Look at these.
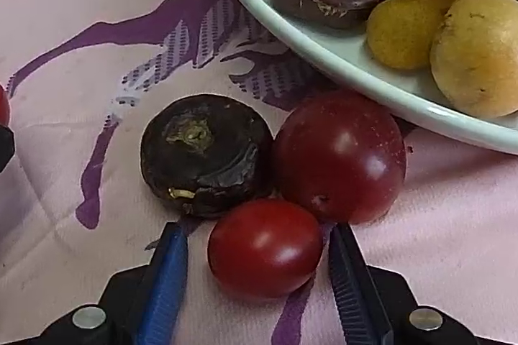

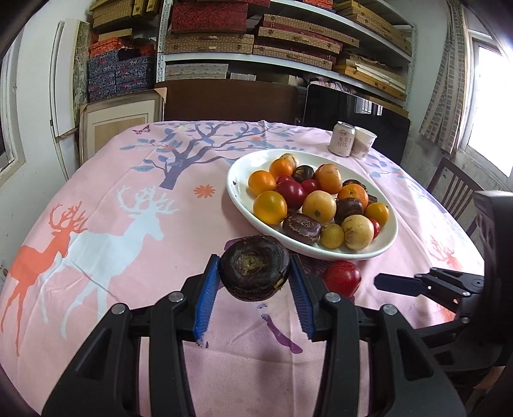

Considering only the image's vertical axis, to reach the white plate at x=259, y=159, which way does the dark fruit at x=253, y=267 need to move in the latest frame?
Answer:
Up
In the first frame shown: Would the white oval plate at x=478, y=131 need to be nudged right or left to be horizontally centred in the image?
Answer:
Left
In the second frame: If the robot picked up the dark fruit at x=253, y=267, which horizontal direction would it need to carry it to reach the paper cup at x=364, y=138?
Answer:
Right
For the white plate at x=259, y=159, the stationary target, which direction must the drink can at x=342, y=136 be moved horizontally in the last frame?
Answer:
Left
